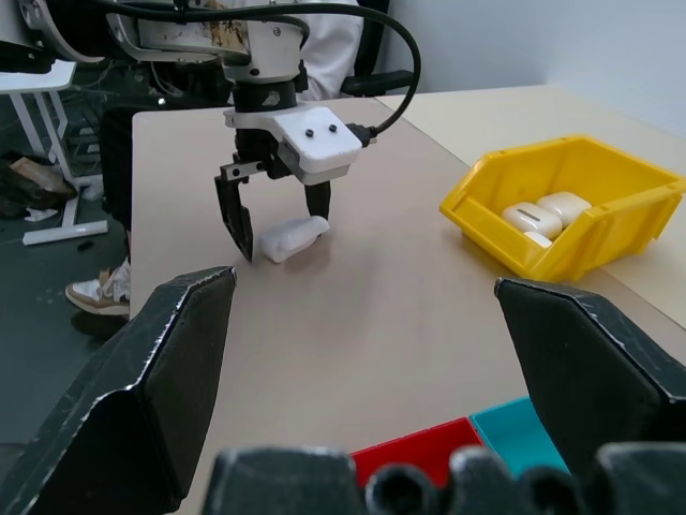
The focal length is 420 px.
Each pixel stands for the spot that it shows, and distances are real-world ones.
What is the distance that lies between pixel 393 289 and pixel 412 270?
2.9 cm

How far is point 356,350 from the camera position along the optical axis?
0.291 metres

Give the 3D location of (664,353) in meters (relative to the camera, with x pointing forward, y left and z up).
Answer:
(0.063, -0.049, -0.014)

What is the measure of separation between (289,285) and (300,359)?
0.075 meters

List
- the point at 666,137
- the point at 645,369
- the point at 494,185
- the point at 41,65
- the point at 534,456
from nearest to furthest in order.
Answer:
1. the point at 645,369
2. the point at 534,456
3. the point at 41,65
4. the point at 494,185
5. the point at 666,137

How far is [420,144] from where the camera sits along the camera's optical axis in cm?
58.7

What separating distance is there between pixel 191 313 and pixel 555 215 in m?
0.416

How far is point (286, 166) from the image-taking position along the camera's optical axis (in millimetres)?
329

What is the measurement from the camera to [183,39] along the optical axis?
0.858ft

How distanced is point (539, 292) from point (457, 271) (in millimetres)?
285

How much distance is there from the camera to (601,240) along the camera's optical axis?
33.3cm

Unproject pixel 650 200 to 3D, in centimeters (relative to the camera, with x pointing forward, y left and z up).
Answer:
(33.6, -24.9, 4.6)

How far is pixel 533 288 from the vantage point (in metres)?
0.088

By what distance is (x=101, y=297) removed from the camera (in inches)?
47.78

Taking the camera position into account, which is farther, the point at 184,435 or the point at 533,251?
the point at 533,251

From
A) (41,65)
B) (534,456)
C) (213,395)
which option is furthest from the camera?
(41,65)

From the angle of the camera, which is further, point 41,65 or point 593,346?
point 41,65

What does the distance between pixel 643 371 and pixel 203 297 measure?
0.234 ft

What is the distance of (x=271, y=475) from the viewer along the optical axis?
0.046 m

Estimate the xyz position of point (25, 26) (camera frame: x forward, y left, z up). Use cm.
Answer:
(26.1, 19.4, 14.4)

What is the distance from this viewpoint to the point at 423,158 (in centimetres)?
54.8

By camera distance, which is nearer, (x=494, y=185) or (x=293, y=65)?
(x=293, y=65)

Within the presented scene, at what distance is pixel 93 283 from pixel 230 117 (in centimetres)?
114.8
